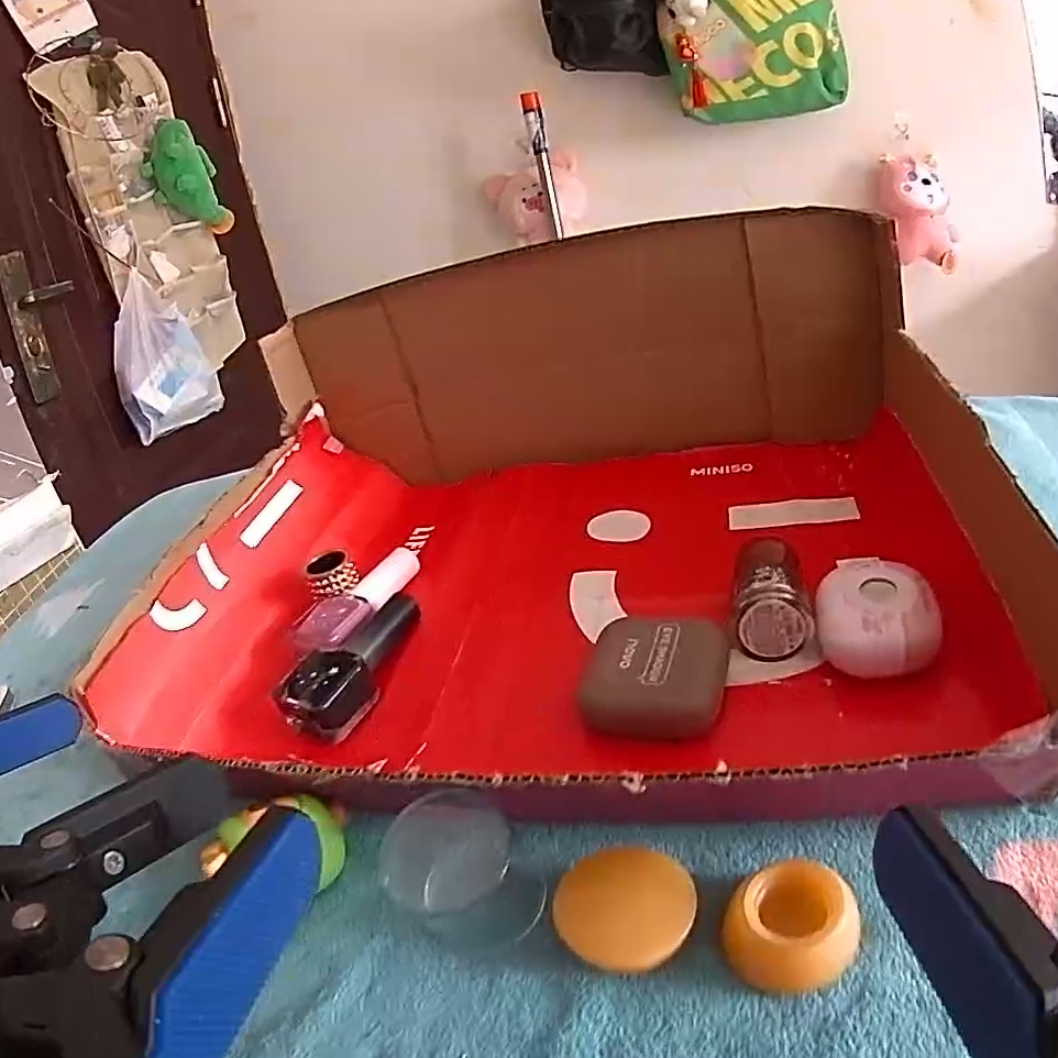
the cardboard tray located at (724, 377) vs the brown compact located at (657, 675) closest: the brown compact
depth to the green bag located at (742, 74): 0.866 m
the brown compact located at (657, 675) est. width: 0.048 m
